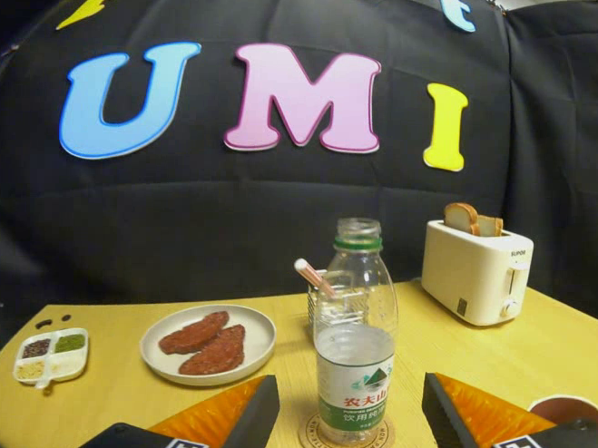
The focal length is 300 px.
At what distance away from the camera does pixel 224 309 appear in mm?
478

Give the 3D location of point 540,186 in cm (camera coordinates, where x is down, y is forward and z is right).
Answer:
(-19.7, 82.4, 86.5)

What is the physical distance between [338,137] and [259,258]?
35.1cm

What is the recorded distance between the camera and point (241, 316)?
0.466m

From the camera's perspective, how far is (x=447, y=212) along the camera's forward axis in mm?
522

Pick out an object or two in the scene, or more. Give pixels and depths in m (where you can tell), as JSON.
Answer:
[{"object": "wooden table", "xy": [584, 348], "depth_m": 0.259}, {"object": "round cork coaster", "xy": [346, 444], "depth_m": 0.192}, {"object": "white plate", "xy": [250, 348], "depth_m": 0.381}, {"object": "cream toaster", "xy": [475, 270], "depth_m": 0.402}, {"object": "clear glass cup", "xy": [324, 303]}, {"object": "small divided dish", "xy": [51, 355]}]

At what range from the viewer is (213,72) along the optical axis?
1.788 feet

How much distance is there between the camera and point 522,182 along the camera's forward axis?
0.857 metres

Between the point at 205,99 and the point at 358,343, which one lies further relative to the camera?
the point at 205,99

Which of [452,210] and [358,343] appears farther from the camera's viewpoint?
[452,210]

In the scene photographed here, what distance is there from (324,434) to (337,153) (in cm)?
60.3

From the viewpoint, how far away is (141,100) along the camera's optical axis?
504 mm

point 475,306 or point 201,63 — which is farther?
point 201,63

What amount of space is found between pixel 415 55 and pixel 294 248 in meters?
0.725

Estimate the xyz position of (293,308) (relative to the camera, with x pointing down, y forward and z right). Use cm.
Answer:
(17.6, 52.5, -1.4)

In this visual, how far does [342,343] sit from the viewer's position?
0.169 m

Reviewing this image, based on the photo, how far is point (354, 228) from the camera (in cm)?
18.1

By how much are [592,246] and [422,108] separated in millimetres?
786
